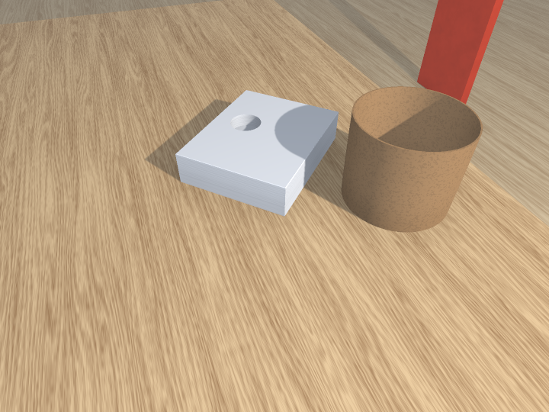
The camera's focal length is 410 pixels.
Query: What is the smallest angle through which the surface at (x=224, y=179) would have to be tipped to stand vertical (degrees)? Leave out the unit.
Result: 0
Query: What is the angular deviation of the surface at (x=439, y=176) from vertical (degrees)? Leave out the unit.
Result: 1
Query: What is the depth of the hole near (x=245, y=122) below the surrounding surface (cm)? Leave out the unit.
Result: 1.5
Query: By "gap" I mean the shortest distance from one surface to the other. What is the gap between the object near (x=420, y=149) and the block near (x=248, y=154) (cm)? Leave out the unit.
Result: 3.4
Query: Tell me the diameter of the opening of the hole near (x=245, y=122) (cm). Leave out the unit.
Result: 3.5
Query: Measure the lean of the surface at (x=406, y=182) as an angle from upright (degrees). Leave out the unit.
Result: 1
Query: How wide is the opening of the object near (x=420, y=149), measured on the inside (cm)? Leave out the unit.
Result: 11.1
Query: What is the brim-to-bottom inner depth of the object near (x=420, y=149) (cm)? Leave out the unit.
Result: 9.1
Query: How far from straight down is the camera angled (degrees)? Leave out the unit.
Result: 47
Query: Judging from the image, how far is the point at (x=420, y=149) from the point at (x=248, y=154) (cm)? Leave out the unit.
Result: 18.9
